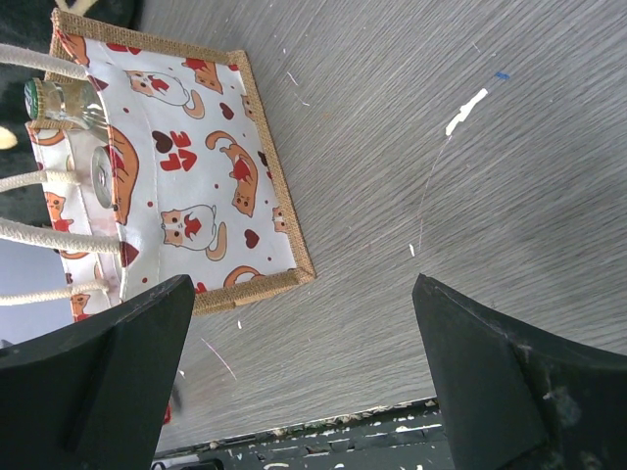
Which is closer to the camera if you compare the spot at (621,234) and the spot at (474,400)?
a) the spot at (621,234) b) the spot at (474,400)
b

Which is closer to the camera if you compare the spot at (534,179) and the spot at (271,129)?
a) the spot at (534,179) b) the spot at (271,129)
a

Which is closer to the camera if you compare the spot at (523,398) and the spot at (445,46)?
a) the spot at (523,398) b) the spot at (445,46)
a

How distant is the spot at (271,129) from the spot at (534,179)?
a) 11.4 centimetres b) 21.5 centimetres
b

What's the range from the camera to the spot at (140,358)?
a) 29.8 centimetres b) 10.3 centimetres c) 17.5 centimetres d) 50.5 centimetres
b

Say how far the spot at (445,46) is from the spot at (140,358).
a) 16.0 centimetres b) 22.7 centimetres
b

